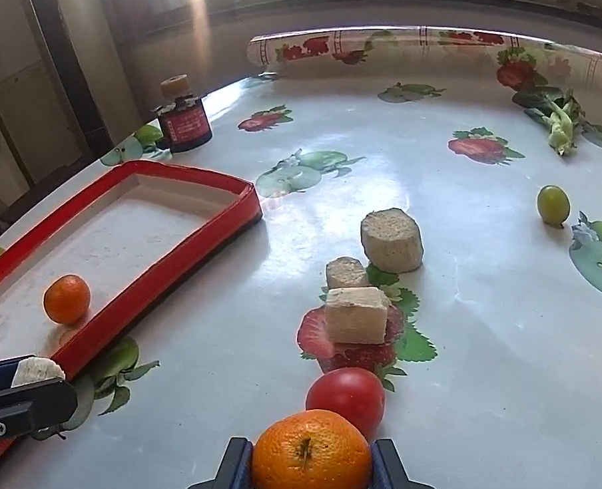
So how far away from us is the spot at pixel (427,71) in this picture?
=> 22 inches
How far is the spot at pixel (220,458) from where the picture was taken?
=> 7 inches
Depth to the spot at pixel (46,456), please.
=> 7 inches
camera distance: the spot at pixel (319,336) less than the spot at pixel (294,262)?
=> Yes
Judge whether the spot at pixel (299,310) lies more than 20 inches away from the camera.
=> No
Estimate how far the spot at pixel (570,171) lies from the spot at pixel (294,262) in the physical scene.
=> 11 inches
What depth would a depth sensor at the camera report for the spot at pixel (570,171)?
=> 13 inches
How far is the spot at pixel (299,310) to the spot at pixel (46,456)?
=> 7 inches
